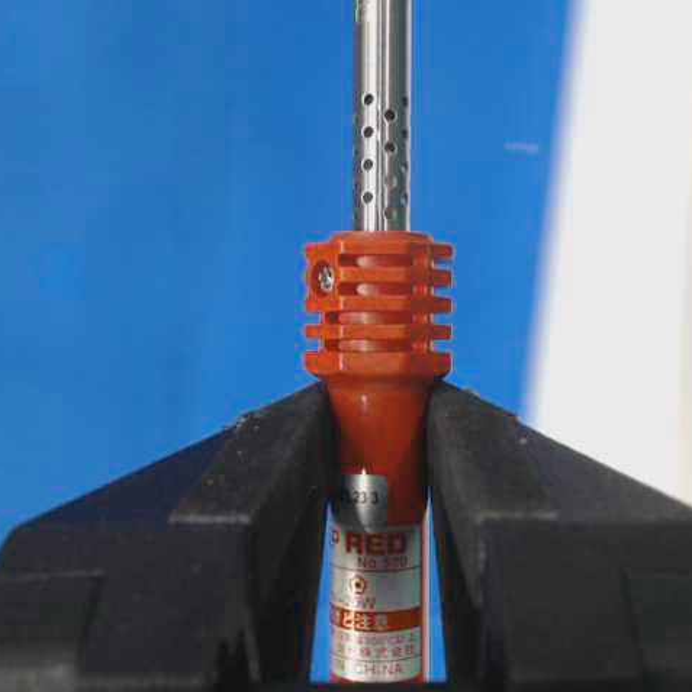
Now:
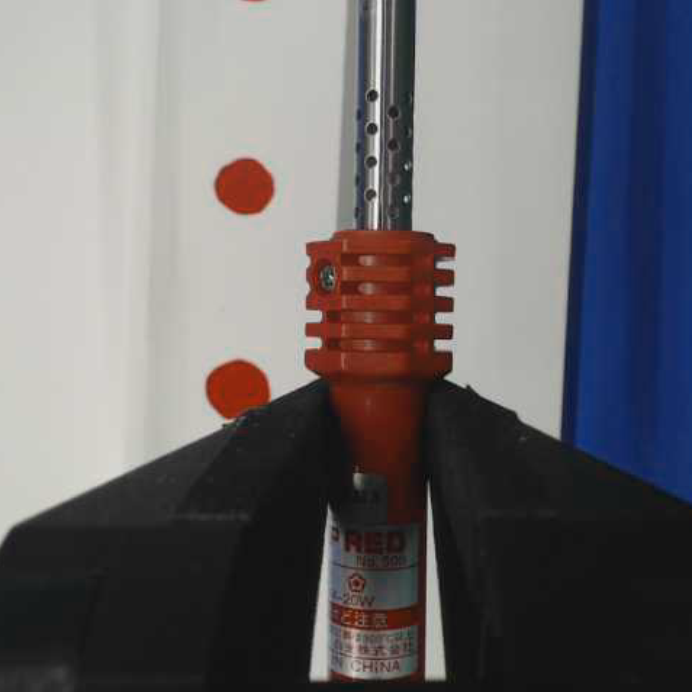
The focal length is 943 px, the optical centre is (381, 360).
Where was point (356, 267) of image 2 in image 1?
moved
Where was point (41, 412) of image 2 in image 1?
[667, 450]
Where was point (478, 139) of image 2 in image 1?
out of view
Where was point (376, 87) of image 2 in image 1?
moved
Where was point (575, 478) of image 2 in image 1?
on the gripper
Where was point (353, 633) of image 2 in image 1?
moved
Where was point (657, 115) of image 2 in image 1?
out of view
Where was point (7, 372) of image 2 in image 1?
[639, 409]
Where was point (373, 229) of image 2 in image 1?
moved
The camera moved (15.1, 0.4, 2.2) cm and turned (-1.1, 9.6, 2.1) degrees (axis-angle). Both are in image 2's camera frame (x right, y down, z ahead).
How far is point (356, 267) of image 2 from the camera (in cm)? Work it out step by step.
In image 1: it moved, so can't triangulate
Depth by eye ≈ 14.6 cm
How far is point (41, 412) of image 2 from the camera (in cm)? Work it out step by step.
In image 1: (667, 450)
Lens distortion: small
Without the rotation = (667, 450) rotated by (1.1, -9.6, -2.1) degrees = (504, 422)
Shift in x = 504 - 41 = 463 px
Pixels from centre = 504 - 381 = 123 px
Depth = (focal length × move right - pixels from centre × move ahead) / shift = (943 × 15.1 - 123 × 2.2) / 463 = (14239.3 - 270.6) / 463 = 13968.7 / 463 = 30.2 cm
